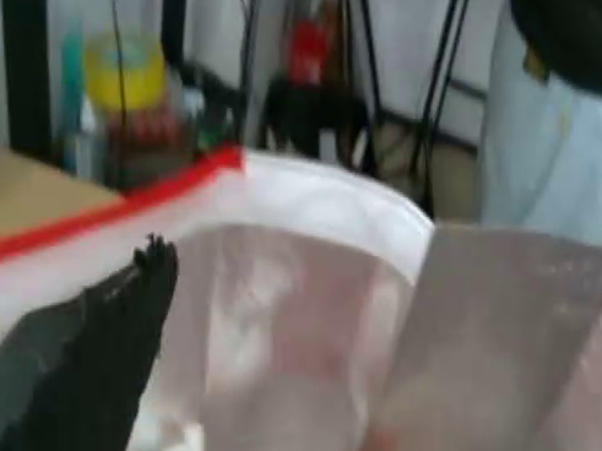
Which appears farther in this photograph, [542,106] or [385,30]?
[385,30]

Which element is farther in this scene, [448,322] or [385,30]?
[385,30]

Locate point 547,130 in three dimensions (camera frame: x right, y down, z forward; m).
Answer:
(0.400, -0.115, 0.935)

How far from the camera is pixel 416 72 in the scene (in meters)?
2.88

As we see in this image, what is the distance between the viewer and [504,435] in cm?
33.2

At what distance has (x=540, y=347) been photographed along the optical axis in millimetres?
301

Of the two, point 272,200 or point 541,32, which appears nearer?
point 272,200

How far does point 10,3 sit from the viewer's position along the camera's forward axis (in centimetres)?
81.8

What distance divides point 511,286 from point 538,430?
0.09 metres

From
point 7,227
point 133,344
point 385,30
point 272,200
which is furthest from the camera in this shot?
point 385,30

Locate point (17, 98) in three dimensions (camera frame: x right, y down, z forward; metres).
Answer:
(-0.378, -0.126, 0.864)

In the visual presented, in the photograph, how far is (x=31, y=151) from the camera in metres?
0.89

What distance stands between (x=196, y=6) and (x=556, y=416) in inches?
61.34

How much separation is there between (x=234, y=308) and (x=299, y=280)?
0.114 ft

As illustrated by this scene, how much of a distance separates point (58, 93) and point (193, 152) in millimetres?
210

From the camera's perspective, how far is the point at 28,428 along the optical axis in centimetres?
8.0

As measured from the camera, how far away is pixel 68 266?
0.23 m

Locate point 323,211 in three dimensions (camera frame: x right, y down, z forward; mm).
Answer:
(11, -4, 276)

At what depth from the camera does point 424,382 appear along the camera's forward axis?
31.1cm

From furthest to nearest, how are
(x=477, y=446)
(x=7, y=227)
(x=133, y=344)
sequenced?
(x=7, y=227) → (x=477, y=446) → (x=133, y=344)

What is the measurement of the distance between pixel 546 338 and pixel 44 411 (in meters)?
0.27

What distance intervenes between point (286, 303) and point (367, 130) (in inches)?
79.48

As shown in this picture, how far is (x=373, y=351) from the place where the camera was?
0.30 m
